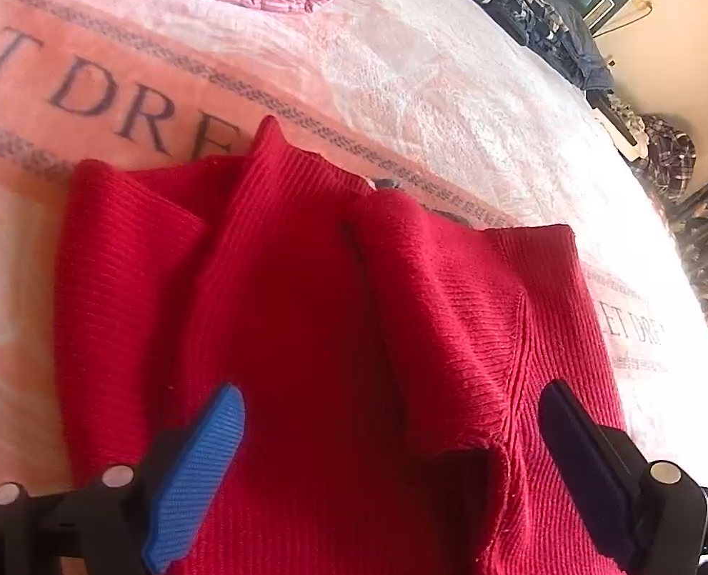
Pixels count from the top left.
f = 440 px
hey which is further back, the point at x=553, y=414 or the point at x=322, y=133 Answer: the point at x=322, y=133
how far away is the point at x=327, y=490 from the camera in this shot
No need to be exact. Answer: 155mm
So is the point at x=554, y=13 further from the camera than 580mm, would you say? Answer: yes
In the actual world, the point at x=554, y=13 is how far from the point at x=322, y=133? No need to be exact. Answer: 1167mm
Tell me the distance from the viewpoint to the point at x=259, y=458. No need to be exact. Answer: 151mm
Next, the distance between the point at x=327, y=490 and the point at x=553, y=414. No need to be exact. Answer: 93mm
